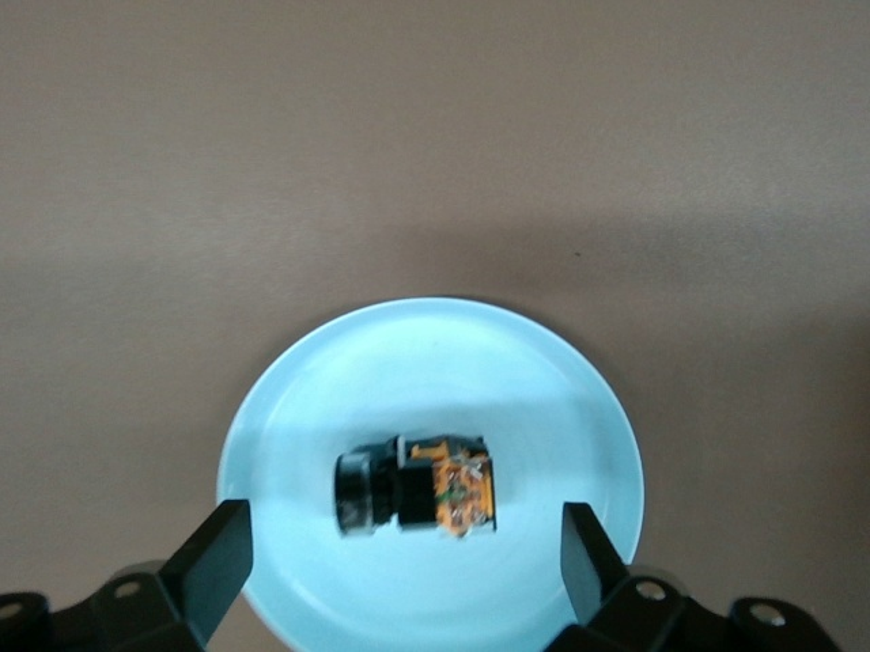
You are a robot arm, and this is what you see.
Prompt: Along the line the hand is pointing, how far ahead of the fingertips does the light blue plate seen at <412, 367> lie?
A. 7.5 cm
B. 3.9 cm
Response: A. 7.5 cm

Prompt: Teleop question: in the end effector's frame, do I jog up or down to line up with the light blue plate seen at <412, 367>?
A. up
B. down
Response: A. up

